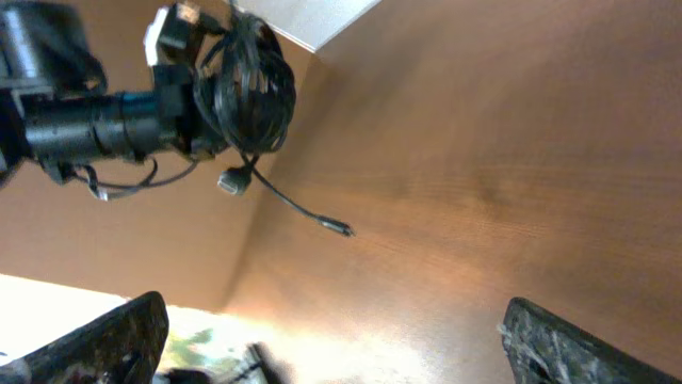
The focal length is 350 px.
**To center the coil at 250,91 on the gripper's axis, what sideways and vertical motion is required?**
The end effector points straight at the coil at 250,91 after shifting 6.5 centimetres left and 3.2 centimetres up.

**Camera-to-coil at 250,91 range?**
The camera sees the coil at 250,91 at a depth of 25.2 centimetres.

